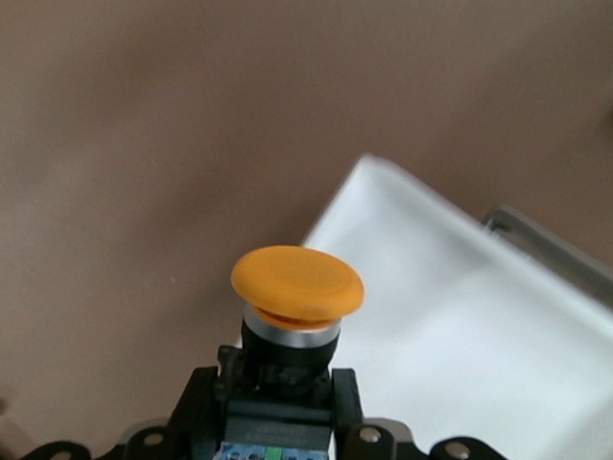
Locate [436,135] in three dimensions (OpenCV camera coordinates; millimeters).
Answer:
(108, -79, 417)

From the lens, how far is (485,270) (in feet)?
0.725

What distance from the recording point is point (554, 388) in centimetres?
24.1

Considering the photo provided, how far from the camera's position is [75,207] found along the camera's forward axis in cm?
45.0

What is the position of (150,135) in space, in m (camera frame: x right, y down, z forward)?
(-0.133, -0.081, 0.426)

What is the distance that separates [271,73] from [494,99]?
183mm

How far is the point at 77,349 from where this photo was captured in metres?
0.497

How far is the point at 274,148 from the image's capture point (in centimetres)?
42.6

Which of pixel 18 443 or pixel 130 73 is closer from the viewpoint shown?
pixel 130 73

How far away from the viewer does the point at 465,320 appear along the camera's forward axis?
23.3 cm

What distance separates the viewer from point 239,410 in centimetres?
14.5

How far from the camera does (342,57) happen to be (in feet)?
1.312

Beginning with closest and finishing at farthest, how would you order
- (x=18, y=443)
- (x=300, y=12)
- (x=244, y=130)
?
(x=300, y=12) < (x=244, y=130) < (x=18, y=443)

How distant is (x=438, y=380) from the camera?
0.247 m

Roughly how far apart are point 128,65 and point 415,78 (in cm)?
23.5

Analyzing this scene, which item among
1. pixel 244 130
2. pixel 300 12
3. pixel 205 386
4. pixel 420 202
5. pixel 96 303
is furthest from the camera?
pixel 96 303

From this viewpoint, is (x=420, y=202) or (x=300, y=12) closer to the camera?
(x=420, y=202)

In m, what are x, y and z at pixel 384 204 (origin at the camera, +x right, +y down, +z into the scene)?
(0.033, -0.011, 0.213)

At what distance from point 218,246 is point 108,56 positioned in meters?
0.185

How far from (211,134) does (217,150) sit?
1.5 centimetres

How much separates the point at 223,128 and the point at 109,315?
21.5 centimetres

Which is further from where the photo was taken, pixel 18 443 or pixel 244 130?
pixel 18 443

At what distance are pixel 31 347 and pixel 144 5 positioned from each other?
34.6 centimetres
